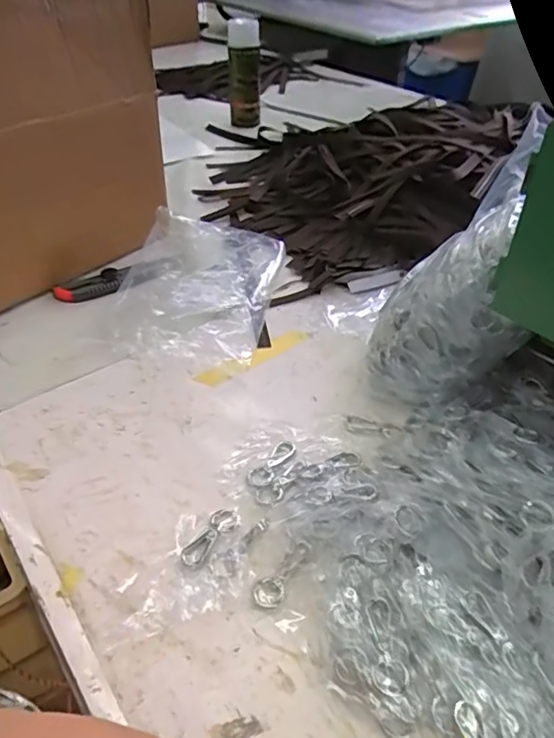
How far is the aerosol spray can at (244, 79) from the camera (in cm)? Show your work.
Endpoints: (244, 17), (244, 128)
Physical size ≈ 22.3 cm
Apparent size = 128 - 17 = 111 px
Focal length ≈ 550 px
Depth = focal length × physical size / apparent size = 550 × 22.3 / 111 = 110.5 cm
